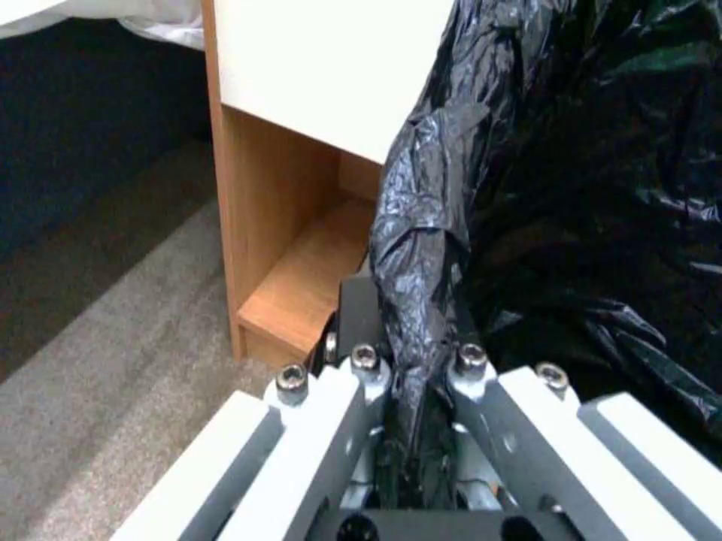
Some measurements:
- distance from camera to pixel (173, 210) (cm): 72
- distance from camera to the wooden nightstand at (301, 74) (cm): 27
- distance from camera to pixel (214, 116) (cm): 35
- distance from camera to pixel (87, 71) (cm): 34
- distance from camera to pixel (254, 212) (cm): 45
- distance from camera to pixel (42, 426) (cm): 44
